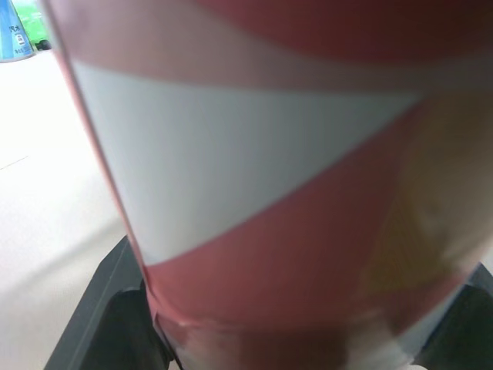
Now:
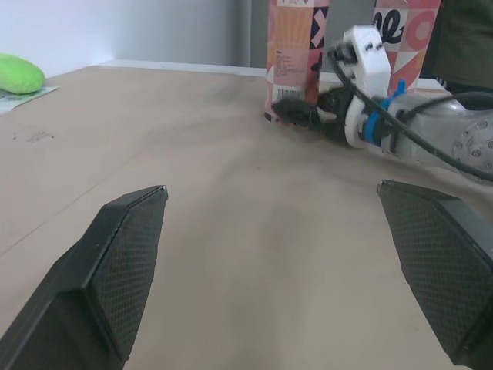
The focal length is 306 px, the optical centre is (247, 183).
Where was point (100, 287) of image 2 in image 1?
on the gripper
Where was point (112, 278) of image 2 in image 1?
on the gripper
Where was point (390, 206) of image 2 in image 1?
on the gripper
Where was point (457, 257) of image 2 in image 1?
on the gripper
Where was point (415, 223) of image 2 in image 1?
on the gripper
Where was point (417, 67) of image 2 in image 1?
out of view
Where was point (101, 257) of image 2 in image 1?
on the gripper
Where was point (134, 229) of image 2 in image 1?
on the gripper
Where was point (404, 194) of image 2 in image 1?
on the gripper
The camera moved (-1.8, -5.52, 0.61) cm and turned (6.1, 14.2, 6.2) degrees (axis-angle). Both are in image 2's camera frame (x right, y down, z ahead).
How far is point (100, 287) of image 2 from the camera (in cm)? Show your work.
Same point in image 1: it moves with the camera, so can't triangulate
Depth by eye ≈ 5.9 cm
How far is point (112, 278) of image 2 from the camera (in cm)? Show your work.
Same point in image 1: it moves with the camera, so can't triangulate
Depth by eye ≈ 6.3 cm
